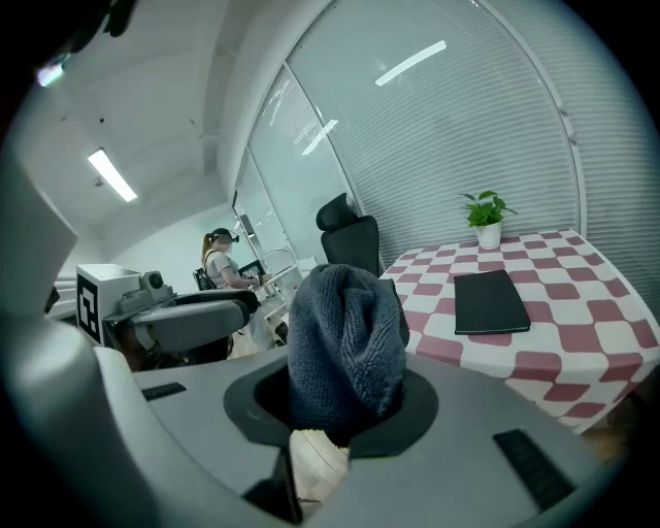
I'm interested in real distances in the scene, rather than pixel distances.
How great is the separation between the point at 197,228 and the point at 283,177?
2.579m

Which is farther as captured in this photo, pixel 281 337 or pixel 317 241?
pixel 281 337

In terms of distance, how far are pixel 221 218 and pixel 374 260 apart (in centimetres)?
338.4

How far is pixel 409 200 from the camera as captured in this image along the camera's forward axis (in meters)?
0.708

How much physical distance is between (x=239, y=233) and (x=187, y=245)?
1121 millimetres

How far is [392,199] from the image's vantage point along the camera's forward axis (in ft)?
2.530

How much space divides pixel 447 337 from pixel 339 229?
0.843 m

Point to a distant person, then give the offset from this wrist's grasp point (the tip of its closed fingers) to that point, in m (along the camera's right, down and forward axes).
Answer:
(218, 264), offset (-0.882, -0.043, 0.949)

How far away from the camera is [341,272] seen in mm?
88

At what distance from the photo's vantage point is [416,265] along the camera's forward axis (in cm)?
60.0

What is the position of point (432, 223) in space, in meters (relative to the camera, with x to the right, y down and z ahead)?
(0.496, -0.198, 0.679)

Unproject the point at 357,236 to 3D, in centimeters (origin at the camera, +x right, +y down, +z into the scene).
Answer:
(14.5, -15.3, 88.2)

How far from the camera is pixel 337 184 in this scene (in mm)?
937

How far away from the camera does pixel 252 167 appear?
160.3 centimetres

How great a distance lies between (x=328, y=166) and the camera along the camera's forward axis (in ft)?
3.012

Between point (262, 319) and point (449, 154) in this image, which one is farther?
point (262, 319)

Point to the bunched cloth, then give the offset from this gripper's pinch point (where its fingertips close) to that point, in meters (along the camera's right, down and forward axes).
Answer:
(344, 340), offset (0.013, -0.019, -0.043)

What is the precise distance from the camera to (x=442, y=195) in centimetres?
58.5

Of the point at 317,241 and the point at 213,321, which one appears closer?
the point at 213,321
